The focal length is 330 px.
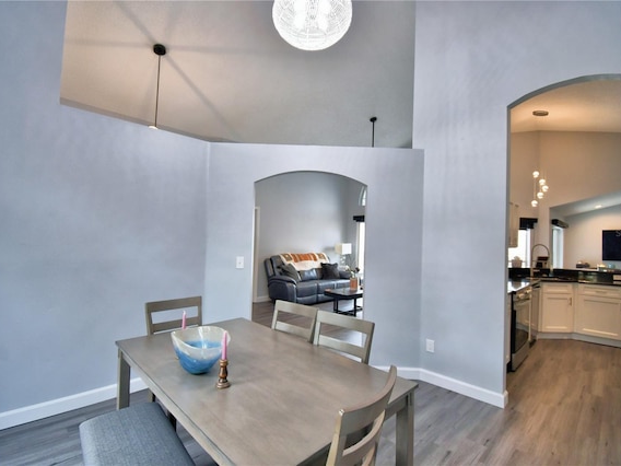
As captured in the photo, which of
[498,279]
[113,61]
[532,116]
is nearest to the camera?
[498,279]

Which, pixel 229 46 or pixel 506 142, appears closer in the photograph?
pixel 506 142

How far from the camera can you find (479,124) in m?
3.00

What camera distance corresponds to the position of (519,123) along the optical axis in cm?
527

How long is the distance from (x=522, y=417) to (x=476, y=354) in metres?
0.53

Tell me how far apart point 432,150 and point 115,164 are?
2.85m

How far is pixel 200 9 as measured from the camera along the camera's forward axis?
3503mm

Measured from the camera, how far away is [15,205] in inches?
88.9

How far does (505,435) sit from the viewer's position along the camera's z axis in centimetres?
238

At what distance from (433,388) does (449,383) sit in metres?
0.16

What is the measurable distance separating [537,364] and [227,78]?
5168mm

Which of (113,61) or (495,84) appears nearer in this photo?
(495,84)

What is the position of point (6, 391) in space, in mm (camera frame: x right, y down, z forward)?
(-2084, 1081, 2250)

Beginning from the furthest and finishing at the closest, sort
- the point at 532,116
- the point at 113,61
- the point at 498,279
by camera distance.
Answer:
the point at 532,116 → the point at 113,61 → the point at 498,279

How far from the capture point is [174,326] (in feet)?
7.14

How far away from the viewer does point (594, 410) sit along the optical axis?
9.22ft

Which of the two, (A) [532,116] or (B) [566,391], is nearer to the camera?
(B) [566,391]

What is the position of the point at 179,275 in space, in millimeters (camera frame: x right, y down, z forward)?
(-1221, 393, 3099)

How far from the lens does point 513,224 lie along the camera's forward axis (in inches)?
196

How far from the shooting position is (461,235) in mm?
3072

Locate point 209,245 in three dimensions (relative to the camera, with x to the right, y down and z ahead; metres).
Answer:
(-0.99, 0.12, 3.26)

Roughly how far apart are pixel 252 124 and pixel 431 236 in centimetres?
346

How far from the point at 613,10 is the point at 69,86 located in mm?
5322
